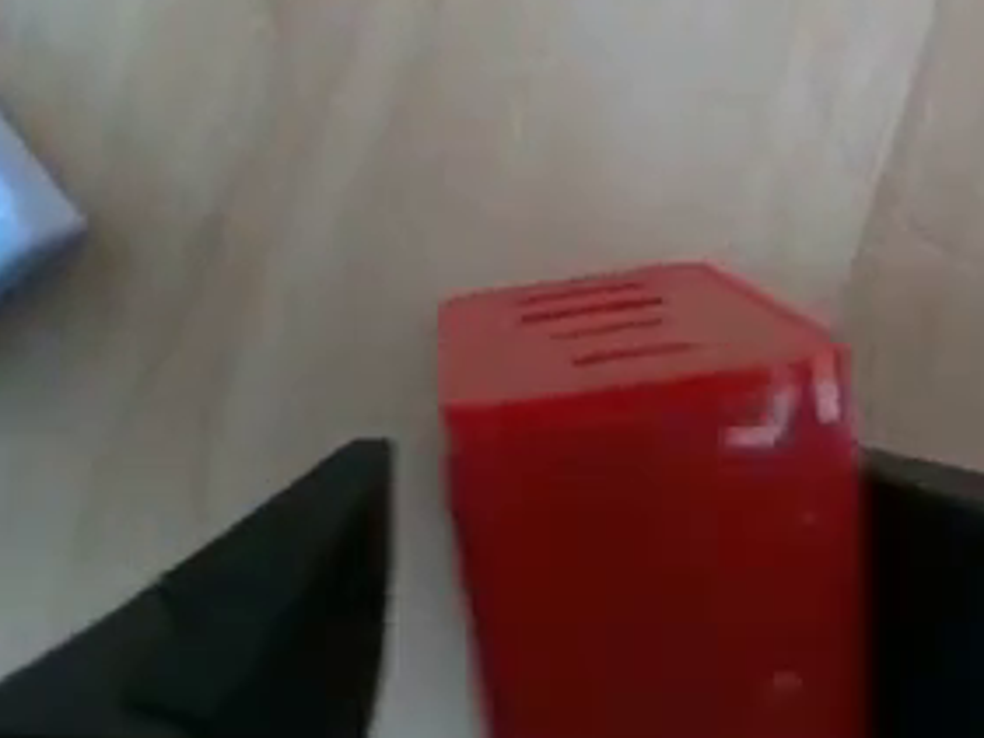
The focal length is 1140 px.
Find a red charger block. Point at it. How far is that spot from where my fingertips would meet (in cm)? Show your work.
Where the fingertips would meet: pixel (604, 495), depth ≈ 10.9 cm
Red charger block: pixel (646, 389), depth ≈ 7.4 cm
Forward = object depth − fingertip depth = 7.4 − 10.9 = -3.5 cm
Right of the fingertips ≈ -0.1 cm
Down from the fingertips ≈ -1.3 cm
Total distance = √(forward² + right² + down²) = √((-3.5)² + (-0.1)² + (-1.3)²) = 3.7 cm
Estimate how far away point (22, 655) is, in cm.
11.7
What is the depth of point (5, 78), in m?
0.108
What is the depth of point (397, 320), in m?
0.113
